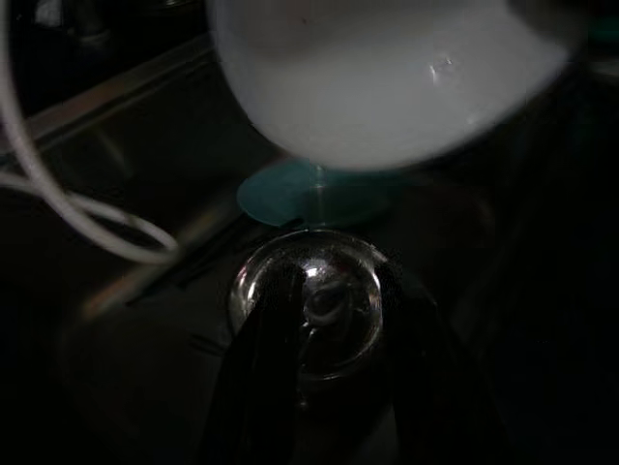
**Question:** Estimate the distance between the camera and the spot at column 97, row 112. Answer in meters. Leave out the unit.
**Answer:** 0.35

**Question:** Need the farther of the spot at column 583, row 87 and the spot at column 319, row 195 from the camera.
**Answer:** spot at column 319, row 195

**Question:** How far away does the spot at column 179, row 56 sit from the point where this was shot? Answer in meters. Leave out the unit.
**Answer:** 0.39

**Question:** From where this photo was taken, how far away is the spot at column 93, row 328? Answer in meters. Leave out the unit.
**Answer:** 0.39

